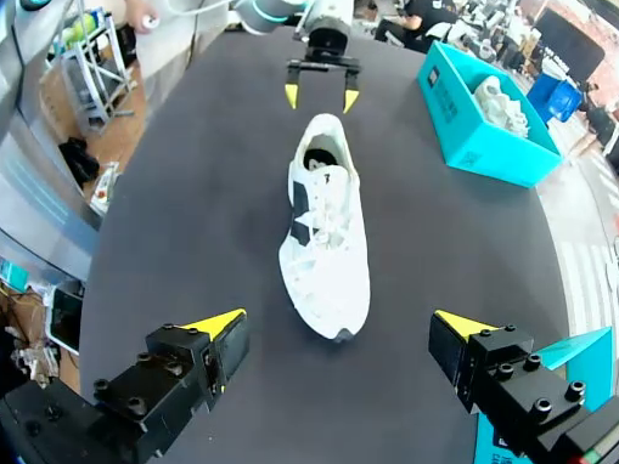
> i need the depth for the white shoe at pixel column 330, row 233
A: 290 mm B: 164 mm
A: 290 mm
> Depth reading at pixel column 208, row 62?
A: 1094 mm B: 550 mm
B: 550 mm
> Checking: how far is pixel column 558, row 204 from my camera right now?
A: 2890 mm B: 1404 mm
B: 1404 mm
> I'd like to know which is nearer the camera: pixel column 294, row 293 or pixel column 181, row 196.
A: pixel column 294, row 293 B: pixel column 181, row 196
A: pixel column 294, row 293
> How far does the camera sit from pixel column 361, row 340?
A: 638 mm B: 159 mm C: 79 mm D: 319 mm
D: 319 mm
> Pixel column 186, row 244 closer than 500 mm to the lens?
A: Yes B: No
A: Yes
